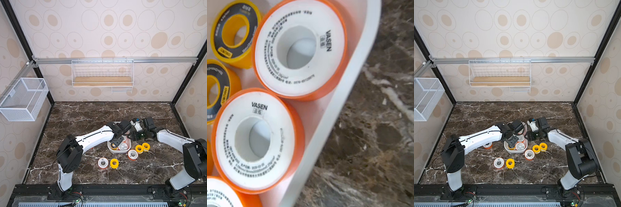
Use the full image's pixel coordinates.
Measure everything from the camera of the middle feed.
### How far away does point 240,181 sit from the point where this was shot? Tell me briefly.
Close to 14.7 centimeters.

### Estimate the distance that separates point 250,101 and point 270,108. Answer in a sentence.
The distance is about 1.8 centimeters.

### Would you say point 250,101 sits under 8 centimeters away from the camera?
no

### How far apart, point to point, are point 279,130 and point 233,59? Tell me briefly.
Looks like 7.2 centimeters.

### please estimate depth for point 292,161
Tell me briefly.
Depth: 14.1 centimeters.

### Q: distance between point 240,181 and point 292,161? Tell me briefly.
Close to 4.3 centimeters.

